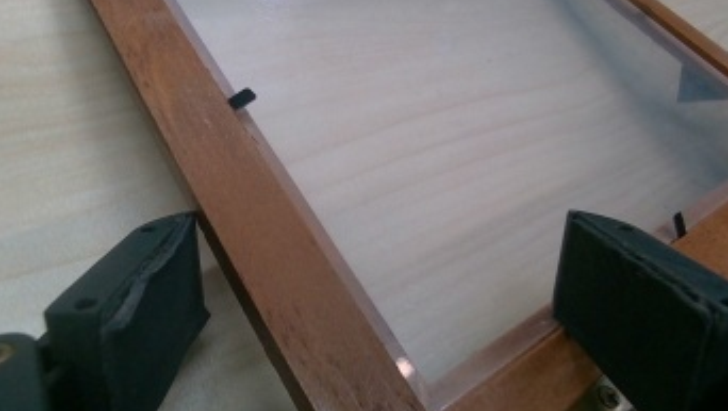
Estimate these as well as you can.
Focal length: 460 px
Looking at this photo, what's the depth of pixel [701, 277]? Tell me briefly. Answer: About 7.3 cm from the camera.
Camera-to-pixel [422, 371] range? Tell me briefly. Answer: 11.9 cm, roughly.
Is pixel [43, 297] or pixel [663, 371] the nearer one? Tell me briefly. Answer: Pixel [663, 371], it seems.
